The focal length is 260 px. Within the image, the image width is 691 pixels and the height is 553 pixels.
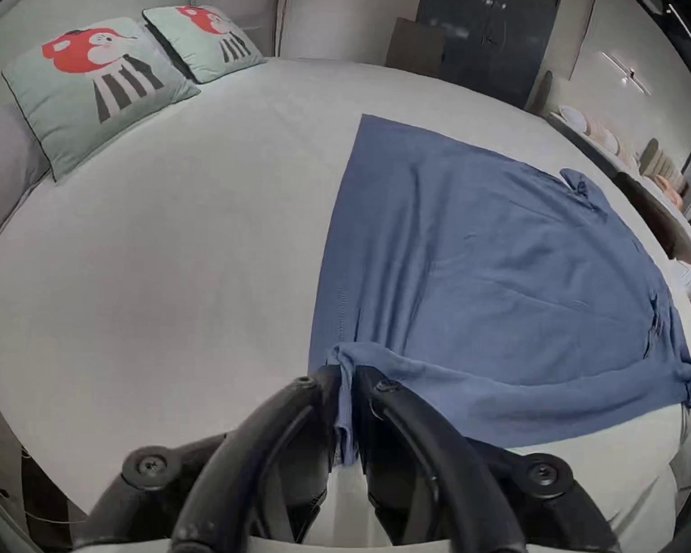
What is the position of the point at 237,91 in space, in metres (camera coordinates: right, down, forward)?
(-0.267, -0.441, 0.476)

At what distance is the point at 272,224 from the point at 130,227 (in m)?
0.153

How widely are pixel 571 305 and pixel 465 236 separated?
0.132 meters

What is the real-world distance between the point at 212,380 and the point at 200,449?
0.080 m

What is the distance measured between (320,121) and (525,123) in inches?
34.36

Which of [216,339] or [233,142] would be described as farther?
[233,142]

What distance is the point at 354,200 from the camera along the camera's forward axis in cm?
24.1

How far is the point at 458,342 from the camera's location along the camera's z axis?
0.535ft

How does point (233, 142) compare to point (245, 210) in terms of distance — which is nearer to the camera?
point (245, 210)

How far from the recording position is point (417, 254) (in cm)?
20.6

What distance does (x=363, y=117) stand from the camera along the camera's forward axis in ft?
1.281

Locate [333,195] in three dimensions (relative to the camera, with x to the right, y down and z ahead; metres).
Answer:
(-0.012, -0.079, 0.244)

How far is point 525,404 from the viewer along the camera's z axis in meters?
0.132

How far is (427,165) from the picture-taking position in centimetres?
29.8

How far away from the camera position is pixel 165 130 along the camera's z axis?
329mm

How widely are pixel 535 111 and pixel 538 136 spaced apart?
7.919ft

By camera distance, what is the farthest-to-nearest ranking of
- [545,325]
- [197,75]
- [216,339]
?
[197,75] > [545,325] > [216,339]

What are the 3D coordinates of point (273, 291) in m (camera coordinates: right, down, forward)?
(-0.050, 0.011, 0.175)

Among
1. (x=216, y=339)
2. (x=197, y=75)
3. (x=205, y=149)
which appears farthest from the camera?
(x=197, y=75)

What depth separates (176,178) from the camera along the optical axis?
24.4 cm

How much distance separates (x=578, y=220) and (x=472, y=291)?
0.286m

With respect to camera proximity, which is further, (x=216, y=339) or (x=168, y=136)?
(x=168, y=136)

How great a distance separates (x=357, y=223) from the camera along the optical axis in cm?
22.3
